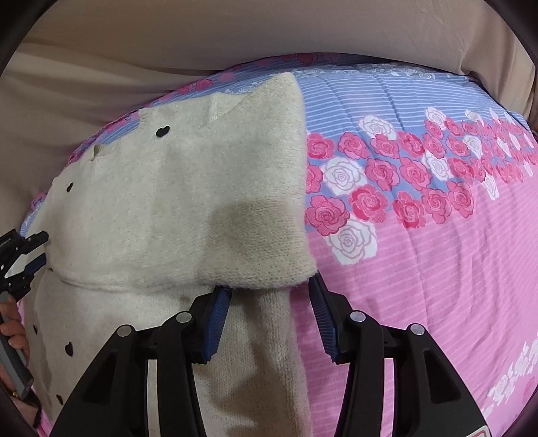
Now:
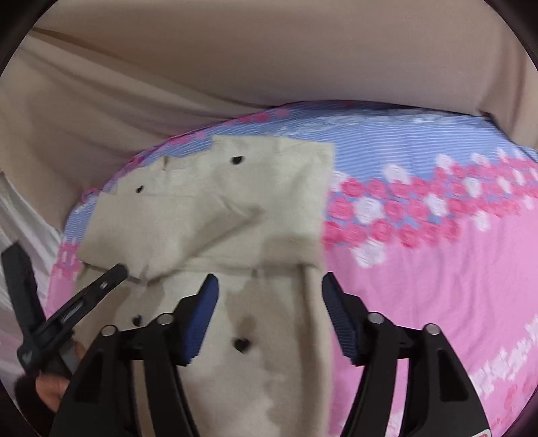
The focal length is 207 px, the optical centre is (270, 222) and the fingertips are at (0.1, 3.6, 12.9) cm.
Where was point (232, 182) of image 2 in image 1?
[157, 158]
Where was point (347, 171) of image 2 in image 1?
[309, 126]
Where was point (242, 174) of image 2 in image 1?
[169, 147]
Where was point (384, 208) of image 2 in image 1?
[367, 172]
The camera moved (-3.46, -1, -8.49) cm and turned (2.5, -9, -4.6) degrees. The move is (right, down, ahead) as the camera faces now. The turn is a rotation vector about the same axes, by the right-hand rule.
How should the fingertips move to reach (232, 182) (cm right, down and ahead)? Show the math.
Same point in image 1: (157, 158)
Lens distortion: too large to triangulate
Depth ≈ 29.9 cm
Right of the camera ≈ -5.6 cm
Down from the camera ≈ -5.9 cm
From the fingertips = (right, down, depth) - fingertips = (-5.6, -5.9, 29.9) - (0.1, 3.6, 12.9) = (-5.7, -9.5, 17.0) cm
If I closed now, would that point be between the fingertips? no
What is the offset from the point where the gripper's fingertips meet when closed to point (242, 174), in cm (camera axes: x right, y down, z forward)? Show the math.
Same point in image 1: (169, 147)
Lens distortion: too large to triangulate
Depth ≈ 30.1 cm
Right of the camera ≈ -4.2 cm
Down from the camera ≈ -7.1 cm
From the fingertips = (right, down, depth) - fingertips = (-4.2, -7.1, 30.1) - (0.1, 3.6, 12.9) = (-4.3, -10.7, 17.2) cm
If I closed now, would that point be between the fingertips? no
